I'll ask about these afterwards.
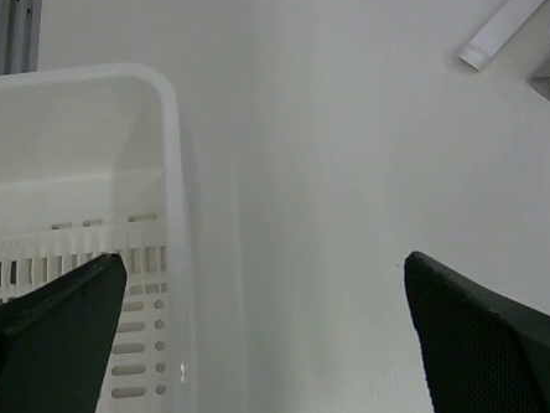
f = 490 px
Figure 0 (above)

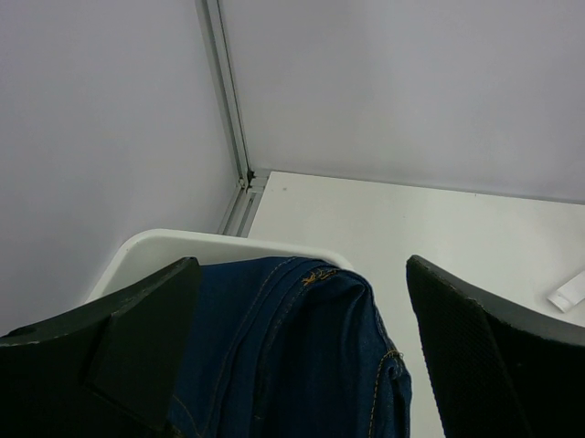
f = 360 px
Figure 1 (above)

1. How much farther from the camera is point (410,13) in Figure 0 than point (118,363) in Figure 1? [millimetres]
476
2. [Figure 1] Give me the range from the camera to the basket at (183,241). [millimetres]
427
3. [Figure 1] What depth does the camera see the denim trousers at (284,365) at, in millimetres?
303
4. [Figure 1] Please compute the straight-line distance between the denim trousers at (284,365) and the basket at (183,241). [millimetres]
201
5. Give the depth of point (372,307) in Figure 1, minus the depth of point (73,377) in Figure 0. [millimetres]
155
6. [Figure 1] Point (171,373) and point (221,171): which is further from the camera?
point (221,171)
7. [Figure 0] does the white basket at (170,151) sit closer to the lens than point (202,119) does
yep
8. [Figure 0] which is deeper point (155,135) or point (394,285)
point (394,285)
